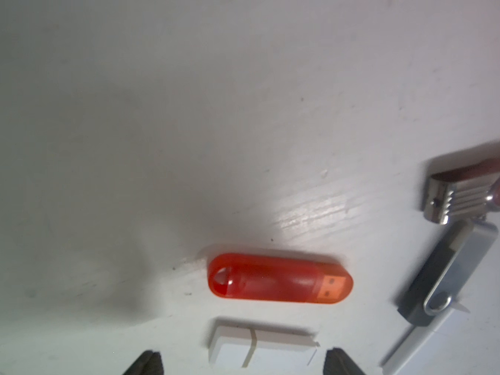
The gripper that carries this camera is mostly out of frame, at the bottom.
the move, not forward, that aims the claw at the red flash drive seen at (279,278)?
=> 0.013 metres to the right; 0.022 metres up
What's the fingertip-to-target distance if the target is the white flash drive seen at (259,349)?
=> 0.027 metres
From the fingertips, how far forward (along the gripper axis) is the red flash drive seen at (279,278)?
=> 0.018 metres
